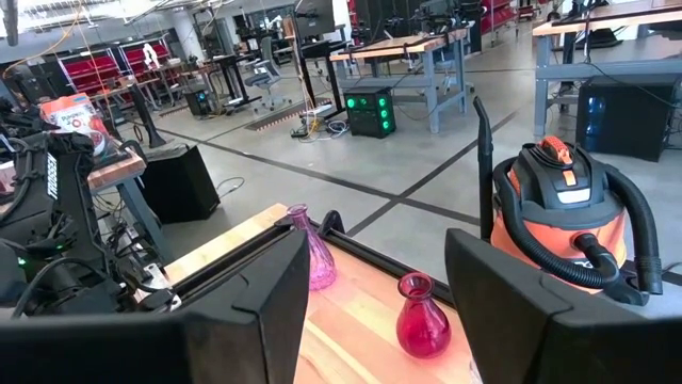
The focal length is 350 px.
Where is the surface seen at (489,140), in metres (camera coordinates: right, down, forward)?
(0.646, -0.215, 1.488)

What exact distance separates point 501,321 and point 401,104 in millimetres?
4378

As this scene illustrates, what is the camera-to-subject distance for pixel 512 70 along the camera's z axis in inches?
187.15

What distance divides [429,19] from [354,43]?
2.850 ft

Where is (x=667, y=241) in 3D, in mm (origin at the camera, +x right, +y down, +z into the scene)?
(1507, 236, 1578)

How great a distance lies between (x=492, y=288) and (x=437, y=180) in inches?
102.18

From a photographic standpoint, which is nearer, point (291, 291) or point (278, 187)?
point (291, 291)

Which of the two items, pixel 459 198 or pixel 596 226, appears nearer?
pixel 596 226

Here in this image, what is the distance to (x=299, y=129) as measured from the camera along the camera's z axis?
442.6 centimetres

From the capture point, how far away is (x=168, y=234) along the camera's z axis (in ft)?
9.049

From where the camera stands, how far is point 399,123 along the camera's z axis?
3.905 m

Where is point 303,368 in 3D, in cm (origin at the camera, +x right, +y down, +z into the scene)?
(-4.9, 24.0, 46.5)

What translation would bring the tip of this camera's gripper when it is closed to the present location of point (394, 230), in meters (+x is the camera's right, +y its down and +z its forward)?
(0.331, 0.232, 2.040)

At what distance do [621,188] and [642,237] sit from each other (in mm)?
191

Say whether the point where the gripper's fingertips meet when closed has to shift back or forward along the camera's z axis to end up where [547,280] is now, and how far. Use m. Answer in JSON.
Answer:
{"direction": "back", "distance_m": 0.037}

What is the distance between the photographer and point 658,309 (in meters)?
1.300

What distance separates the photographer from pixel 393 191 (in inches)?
102.03

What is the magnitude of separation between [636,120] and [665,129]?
0.149 m

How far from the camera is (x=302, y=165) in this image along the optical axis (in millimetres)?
3422

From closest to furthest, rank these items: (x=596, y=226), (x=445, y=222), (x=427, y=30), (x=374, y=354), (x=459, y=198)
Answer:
1. (x=374, y=354)
2. (x=596, y=226)
3. (x=445, y=222)
4. (x=459, y=198)
5. (x=427, y=30)

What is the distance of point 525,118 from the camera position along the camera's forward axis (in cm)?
323.2

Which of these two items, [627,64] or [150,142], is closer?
[627,64]

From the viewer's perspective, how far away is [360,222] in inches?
91.33

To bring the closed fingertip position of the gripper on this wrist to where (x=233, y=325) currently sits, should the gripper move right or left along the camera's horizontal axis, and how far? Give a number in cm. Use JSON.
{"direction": "left", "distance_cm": 2.6}

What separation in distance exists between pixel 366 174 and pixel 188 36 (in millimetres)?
4246

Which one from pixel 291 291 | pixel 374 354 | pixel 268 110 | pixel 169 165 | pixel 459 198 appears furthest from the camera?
pixel 268 110

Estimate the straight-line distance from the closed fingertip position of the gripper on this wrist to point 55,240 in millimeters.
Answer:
454
